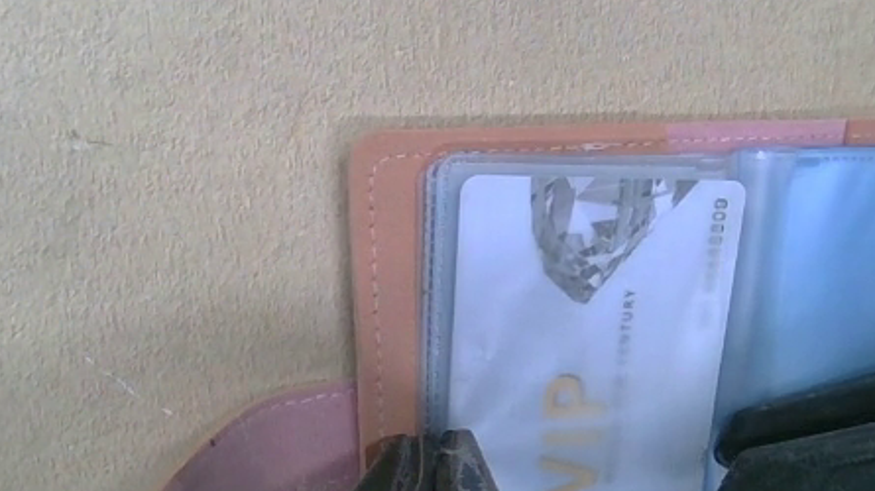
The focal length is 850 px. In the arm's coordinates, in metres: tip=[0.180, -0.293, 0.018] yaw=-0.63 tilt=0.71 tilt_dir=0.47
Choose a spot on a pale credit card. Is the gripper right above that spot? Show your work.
Pale credit card: at (598, 256)
Going straight down, the gripper lands at: (421, 435)
Offset right in the image ≈ 0.030 m
Offset up in the image ≈ 0.033 m
Image right, in the arm's axes = (cos(yaw), sin(yaw)) = (cos(-0.63), sin(-0.63)) = (0.808, -0.589)
Image up, in the arm's axes = (-sin(yaw), cos(yaw)) = (0.589, 0.808)
Move = offset right · image right + offset up · image up = 0.030 · (0.808, -0.589) + 0.033 · (0.589, 0.808) = (0.044, 0.009) m
New position = tip + move = (0.180, -0.293) + (0.044, 0.009) = (0.224, -0.284) m
Length of the move = √(0.044² + 0.009²) = 0.045 m
Lined up (within 0.02 m)? 0.045 ≥ 0.02, so no
